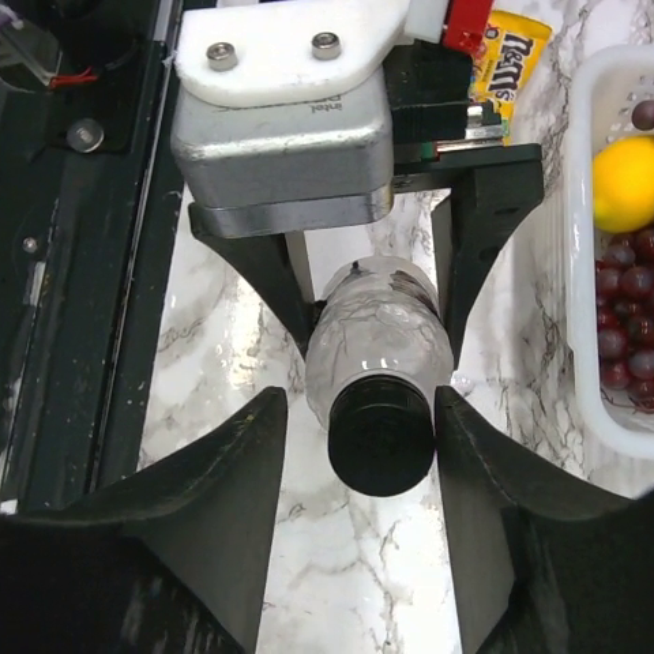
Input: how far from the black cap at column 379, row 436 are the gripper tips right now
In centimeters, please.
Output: About 1.5 centimeters.
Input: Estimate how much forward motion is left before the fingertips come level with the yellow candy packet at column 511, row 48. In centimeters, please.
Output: About 38.2 centimeters.
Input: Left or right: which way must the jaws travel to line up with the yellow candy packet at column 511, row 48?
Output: Right.
